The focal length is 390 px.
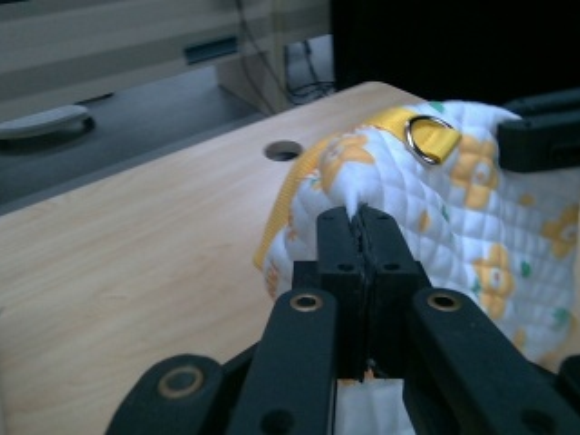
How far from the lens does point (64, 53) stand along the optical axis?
3.748 ft

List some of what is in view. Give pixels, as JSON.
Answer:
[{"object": "metal D-ring", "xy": [425, 138]}]

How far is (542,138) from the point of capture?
0.149 m

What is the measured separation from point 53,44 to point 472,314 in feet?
4.425

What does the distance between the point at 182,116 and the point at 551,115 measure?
66.58 inches

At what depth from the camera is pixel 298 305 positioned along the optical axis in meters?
0.069

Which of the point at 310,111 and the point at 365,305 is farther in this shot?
the point at 310,111

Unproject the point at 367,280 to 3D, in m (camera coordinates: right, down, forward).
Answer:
(0.016, 0.013, 0.082)

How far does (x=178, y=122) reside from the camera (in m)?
1.668

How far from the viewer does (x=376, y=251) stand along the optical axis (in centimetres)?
8.4

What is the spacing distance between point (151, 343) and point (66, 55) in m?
1.148

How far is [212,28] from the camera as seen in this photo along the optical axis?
4.411 feet

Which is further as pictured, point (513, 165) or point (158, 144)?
point (158, 144)

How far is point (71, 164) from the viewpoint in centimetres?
145.6

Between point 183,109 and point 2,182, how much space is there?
0.723 metres

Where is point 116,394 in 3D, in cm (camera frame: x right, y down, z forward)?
(-11.7, 11.9, 27.1)

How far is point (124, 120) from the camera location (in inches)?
66.46

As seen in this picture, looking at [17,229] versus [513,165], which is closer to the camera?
[513,165]
